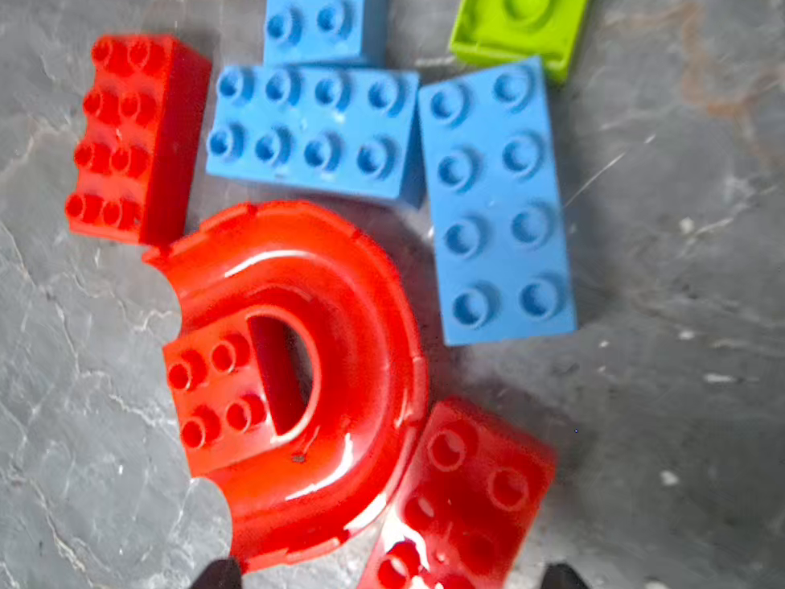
**Question:** If the robot collected items in top-down order as shown in the photo, which of the red brick at [137, 134] or the red arch would be collected earlier?
**Answer:** the red brick

**Question:** If the items were listed from top to bottom as they appear in the image, would the red brick at [137, 134] come after the red arch?
**Answer:** no

**Question:** Which side of the red brick at [137, 134] would you tap to send it away from the middle of the picture, left or right?
**Answer:** right

**Question:** Which would be the incorrect pick if the instruction was 'take the one on the left in this view', the red brick at [137, 134] or the red arch?
**Answer:** the red arch

